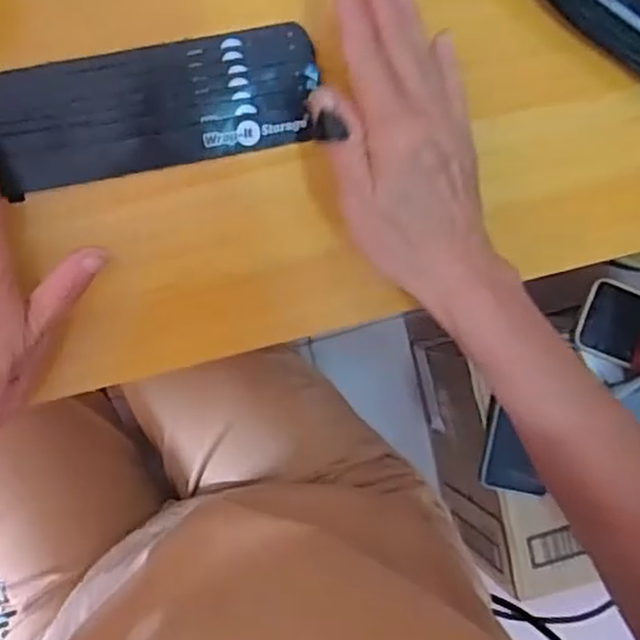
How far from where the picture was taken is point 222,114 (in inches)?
14.35

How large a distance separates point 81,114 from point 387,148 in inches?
6.38

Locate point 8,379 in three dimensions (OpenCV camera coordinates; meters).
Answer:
(-0.140, 0.026, 0.299)

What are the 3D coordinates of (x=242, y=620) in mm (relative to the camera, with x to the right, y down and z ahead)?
(-36, 133, 315)

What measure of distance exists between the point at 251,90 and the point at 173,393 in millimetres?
195

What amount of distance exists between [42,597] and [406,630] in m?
0.26

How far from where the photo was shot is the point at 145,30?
14.91 inches

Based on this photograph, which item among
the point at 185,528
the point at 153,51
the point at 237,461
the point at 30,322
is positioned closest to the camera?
the point at 30,322

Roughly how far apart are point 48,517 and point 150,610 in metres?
0.13

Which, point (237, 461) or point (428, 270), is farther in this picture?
point (237, 461)

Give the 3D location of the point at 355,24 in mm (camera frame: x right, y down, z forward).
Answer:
(16, -142, 334)

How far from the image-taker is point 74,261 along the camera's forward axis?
0.31 metres

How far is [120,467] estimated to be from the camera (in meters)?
0.47

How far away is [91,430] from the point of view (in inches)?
17.92

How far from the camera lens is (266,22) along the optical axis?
0.38 meters

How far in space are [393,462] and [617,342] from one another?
41.2 cm

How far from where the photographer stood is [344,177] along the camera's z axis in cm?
33.0

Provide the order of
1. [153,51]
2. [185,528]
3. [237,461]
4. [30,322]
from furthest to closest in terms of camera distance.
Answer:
[237,461] > [185,528] > [153,51] > [30,322]

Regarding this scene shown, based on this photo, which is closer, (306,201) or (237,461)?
(306,201)

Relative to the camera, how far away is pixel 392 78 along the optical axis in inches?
12.97

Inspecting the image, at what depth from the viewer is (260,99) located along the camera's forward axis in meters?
0.37

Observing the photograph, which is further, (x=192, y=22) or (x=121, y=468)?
(x=121, y=468)

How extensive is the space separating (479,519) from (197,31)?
654 mm
